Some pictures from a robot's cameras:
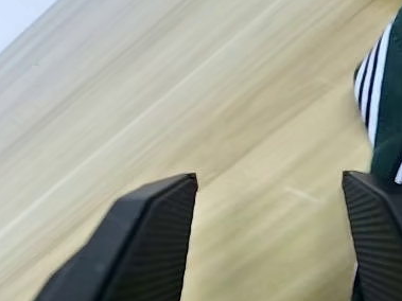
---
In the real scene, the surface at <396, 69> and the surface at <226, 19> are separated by 5.9 in, point to point.
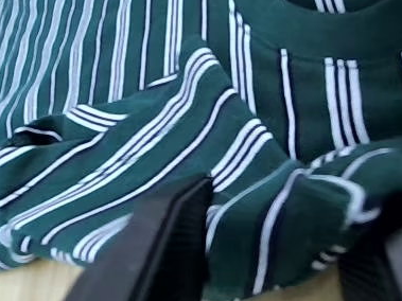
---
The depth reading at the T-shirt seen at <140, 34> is 7.6 in.
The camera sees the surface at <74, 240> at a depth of 5.7 in.
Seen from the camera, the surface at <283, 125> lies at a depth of 4.5 in.
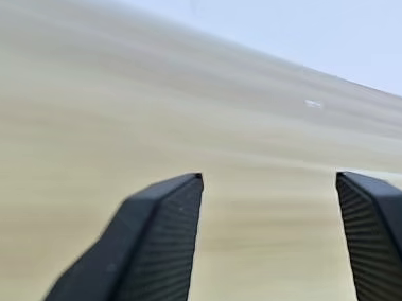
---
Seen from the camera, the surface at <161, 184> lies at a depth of 3.4 in.
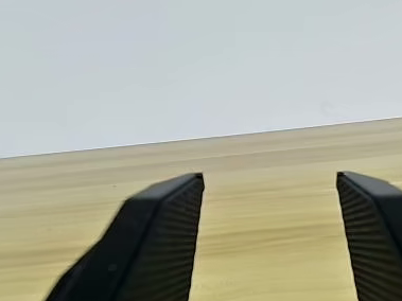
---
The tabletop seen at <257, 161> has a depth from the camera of 18.4 in.
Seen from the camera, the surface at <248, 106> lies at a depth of 21.7 in.
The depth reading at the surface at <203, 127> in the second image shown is 5.3 in.
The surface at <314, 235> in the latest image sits 10.1 in from the camera.
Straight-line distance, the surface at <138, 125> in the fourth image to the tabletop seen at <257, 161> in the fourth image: 8.9 in.
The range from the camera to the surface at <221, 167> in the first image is 5.9 in.
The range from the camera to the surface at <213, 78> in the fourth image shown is 21.4 in.
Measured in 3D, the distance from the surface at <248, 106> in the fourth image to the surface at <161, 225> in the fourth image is 19.6 in.
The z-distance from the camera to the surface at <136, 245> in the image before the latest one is 2.5 in.
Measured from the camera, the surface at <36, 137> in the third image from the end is 7.2 in away.
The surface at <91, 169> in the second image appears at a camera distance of 6.3 in.
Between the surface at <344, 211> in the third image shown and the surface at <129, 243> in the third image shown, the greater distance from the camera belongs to the surface at <344, 211> in the third image shown.
